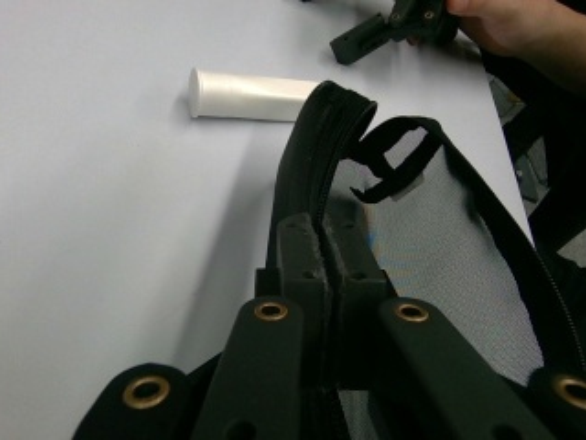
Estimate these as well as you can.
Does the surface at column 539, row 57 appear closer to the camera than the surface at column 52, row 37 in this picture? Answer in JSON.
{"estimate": false}
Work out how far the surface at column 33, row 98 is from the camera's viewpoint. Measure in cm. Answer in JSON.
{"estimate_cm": 20.3}
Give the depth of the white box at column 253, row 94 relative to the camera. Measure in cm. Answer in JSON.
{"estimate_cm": 22.5}
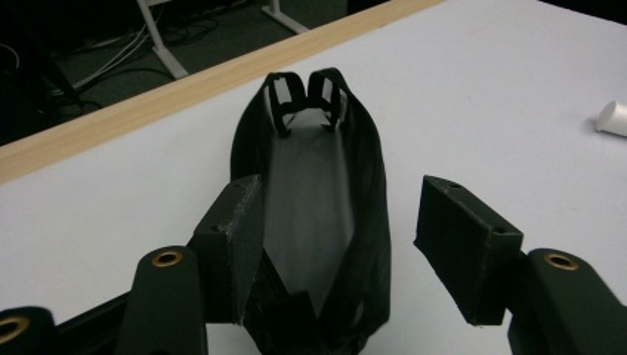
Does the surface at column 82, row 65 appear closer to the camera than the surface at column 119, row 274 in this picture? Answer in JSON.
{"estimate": false}
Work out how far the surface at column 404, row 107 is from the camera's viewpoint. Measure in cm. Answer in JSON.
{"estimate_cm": 32.9}
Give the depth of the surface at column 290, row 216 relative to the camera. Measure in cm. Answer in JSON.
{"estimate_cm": 24.5}
